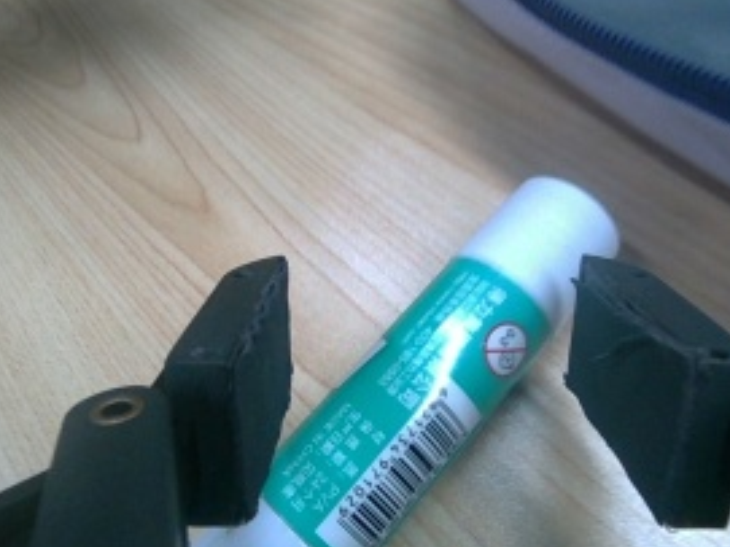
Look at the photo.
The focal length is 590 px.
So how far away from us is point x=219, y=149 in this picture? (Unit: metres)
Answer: 0.174 m
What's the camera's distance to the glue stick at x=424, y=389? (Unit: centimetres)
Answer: 10.8 cm
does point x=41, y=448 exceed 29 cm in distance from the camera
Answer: no
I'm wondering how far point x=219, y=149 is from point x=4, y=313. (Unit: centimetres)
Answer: 7.2 cm
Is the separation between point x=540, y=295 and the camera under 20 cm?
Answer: yes
